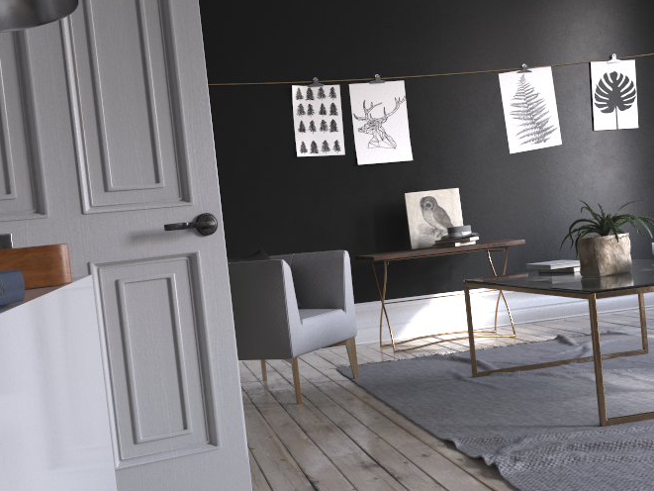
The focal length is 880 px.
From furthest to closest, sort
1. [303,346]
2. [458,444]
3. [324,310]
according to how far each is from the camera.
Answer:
[324,310] → [303,346] → [458,444]

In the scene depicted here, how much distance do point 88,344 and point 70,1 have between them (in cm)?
53

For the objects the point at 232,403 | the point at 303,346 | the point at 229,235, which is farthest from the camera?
the point at 229,235

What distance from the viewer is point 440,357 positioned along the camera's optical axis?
5788 millimetres

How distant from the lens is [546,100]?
24.2 feet

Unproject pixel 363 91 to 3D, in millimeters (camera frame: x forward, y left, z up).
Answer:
(7061, -290, 1225)

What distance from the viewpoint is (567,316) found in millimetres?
7366

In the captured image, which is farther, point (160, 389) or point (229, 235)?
point (229, 235)

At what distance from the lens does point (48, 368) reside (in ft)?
2.75

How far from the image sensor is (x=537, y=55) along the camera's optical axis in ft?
24.2

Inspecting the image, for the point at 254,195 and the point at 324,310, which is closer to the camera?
the point at 324,310

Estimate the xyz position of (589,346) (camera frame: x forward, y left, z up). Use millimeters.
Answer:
(5614, -1663, -646)

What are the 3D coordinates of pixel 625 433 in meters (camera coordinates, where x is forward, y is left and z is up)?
(3.47, -1.18, -0.74)

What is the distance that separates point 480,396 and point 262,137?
3.19 meters

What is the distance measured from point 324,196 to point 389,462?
3.80 metres

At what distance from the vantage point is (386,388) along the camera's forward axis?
494cm

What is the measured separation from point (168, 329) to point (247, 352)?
192 centimetres

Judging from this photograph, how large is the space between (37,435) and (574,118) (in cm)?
721

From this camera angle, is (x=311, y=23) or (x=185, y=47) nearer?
(x=185, y=47)

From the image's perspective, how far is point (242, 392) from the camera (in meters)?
5.32

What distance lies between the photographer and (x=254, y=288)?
4810 mm

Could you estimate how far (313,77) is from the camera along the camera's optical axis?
698cm

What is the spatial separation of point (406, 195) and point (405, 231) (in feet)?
1.31
